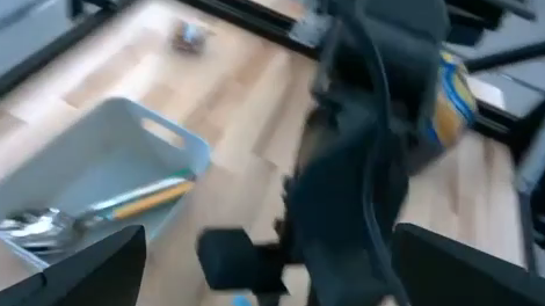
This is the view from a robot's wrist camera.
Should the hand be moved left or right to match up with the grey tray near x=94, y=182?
Left
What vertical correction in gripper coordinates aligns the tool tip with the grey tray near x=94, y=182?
Down by 10.4 centimeters
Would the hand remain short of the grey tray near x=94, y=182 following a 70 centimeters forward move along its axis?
No
